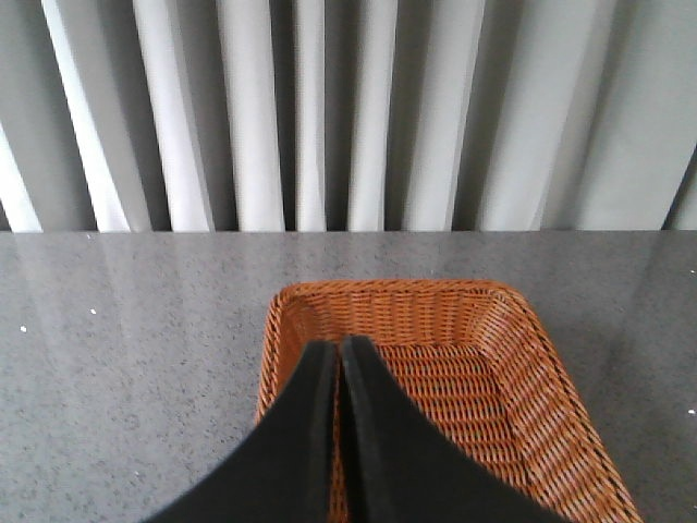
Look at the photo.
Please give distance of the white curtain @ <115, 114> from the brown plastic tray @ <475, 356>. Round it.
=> From the white curtain @ <115, 114> to the brown plastic tray @ <475, 356> it is 48 centimeters.
